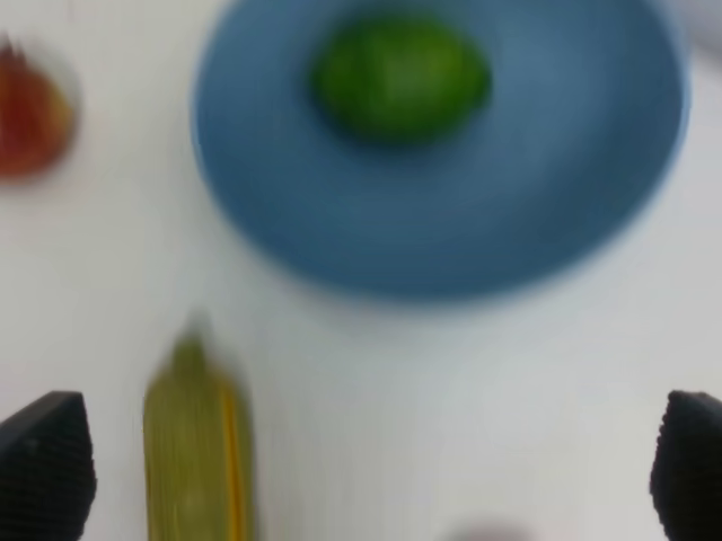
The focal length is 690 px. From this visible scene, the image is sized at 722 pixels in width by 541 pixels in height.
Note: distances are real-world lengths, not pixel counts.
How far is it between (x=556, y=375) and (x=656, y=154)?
108 millimetres

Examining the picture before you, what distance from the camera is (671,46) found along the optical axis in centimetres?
31.2

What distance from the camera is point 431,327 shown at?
0.333 metres

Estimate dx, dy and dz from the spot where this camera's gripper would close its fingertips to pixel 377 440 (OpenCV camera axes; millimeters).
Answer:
(4, 49, 202)

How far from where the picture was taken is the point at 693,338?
1.048 feet

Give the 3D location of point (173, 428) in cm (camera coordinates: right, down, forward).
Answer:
(-7.9, 6.6, 28.8)

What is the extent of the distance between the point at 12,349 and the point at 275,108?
7.16 inches

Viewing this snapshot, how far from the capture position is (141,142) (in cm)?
37.7

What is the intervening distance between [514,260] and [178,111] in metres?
0.202

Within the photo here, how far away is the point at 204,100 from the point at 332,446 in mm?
175

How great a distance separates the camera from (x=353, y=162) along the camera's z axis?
13.82 inches

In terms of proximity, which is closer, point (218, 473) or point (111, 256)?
point (218, 473)

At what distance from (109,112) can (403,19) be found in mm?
173

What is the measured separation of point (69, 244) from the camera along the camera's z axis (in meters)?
0.366

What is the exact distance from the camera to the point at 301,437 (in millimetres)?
326

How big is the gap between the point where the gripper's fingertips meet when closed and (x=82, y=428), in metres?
0.050

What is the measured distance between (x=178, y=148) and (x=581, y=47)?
8.43 inches

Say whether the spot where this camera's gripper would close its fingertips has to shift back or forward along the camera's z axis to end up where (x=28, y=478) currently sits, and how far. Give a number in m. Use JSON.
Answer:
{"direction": "back", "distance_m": 0.023}

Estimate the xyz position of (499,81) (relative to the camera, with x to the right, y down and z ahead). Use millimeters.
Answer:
(70, -98, 355)

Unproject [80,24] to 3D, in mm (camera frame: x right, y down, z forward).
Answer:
(-163, -143, 401)

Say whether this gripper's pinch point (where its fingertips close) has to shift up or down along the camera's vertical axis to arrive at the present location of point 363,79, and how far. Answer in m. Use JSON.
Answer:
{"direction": "up", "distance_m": 0.120}

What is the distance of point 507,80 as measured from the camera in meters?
0.354

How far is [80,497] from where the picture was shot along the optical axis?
0.114m
